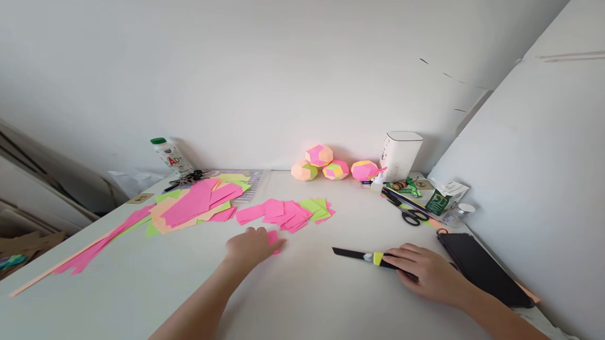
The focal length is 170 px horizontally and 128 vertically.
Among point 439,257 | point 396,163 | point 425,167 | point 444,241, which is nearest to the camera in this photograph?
point 439,257

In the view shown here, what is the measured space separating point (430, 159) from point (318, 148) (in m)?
0.40

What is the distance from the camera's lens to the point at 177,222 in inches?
20.35

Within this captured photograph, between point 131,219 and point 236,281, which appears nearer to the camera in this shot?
point 236,281

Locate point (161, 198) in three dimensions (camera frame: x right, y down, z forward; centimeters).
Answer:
(-46.4, 12.5, 61.8)

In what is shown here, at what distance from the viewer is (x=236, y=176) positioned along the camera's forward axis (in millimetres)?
695

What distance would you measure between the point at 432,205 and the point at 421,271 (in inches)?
9.67

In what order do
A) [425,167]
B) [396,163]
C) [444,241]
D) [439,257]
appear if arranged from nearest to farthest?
[439,257]
[444,241]
[396,163]
[425,167]

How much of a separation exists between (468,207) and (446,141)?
0.29m

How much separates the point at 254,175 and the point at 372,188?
0.44 metres

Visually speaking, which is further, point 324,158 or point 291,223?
point 324,158

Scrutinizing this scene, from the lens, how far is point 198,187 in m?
0.65

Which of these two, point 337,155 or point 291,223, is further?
point 337,155

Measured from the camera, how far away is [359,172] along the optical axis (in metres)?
0.55

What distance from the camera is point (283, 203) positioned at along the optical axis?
1.721 feet

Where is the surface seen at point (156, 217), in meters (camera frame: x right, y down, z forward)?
(-0.416, 0.182, 0.540)

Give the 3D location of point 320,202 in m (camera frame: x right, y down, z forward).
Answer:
(0.056, 0.131, 0.510)

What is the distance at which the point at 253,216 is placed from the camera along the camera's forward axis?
19.62 inches

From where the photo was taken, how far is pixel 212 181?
680 millimetres

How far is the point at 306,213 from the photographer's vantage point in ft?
1.56

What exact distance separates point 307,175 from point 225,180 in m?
0.32

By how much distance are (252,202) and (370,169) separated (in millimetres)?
394

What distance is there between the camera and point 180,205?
22.67 inches
